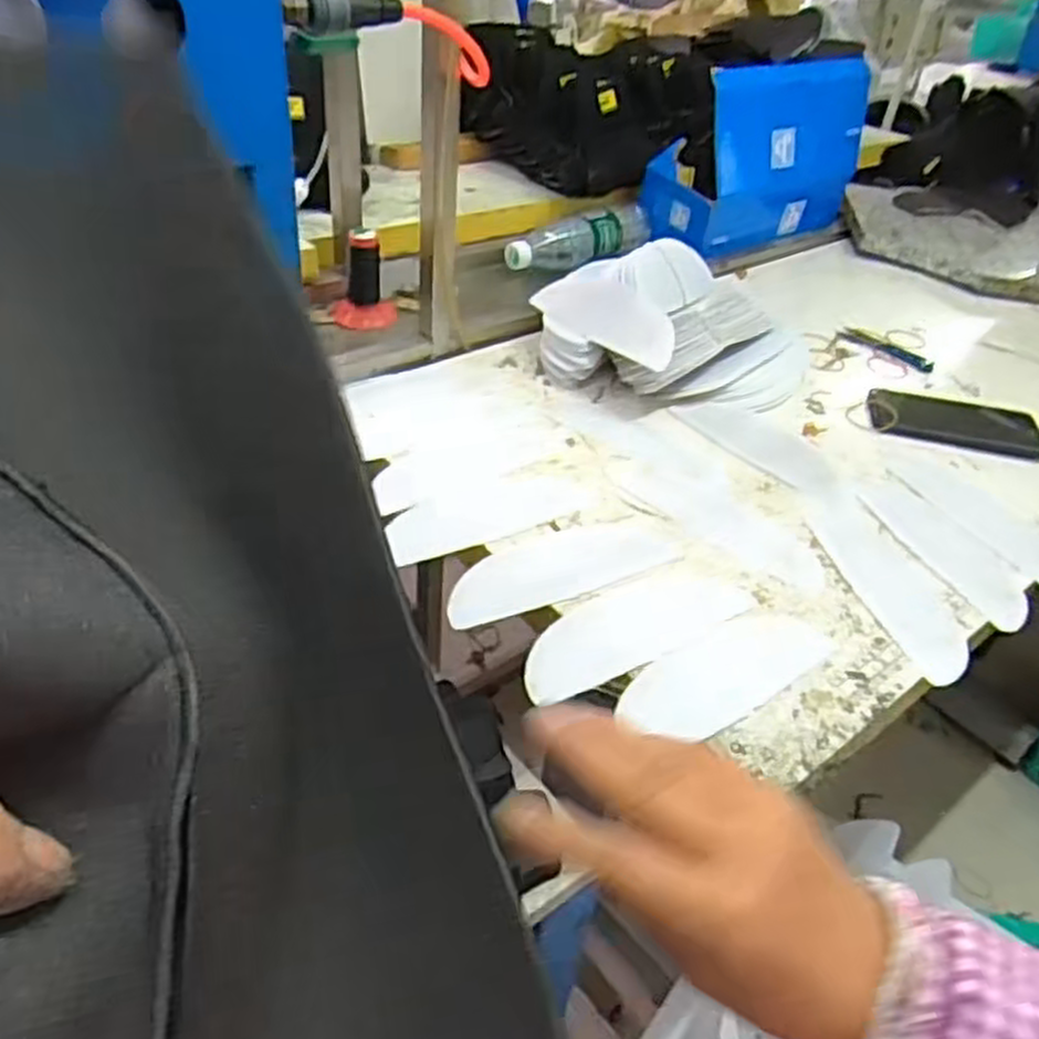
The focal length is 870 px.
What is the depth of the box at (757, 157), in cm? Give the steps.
Endpoints: (647, 165), (857, 163)
Actual size ≈ 29.4 cm
Apparent size = √((857 − 647)² + (165 − 163)²) = 210 px
Distance from the camera = focal length × actual size / apparent size = 870 × 29.4 / 210 = 121.8 cm
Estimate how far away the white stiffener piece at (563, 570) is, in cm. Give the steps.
Endpoints: (446, 616), (668, 537)
Actual size ≈ 18.0 cm
Apparent size = √((668 − 446)² + (616 − 537)²) = 236 px
Distance from the camera = focal length × actual size / apparent size = 870 × 18.0 / 236 = 66.4 cm
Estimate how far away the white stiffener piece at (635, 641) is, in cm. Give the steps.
Endpoints: (526, 689), (748, 593)
Actual size ≈ 17.3 cm
Apparent size = √((748 − 526)² + (689 − 593)²) = 242 px
Distance from the camera = focal length × actual size / apparent size = 870 × 17.3 / 242 = 62.2 cm
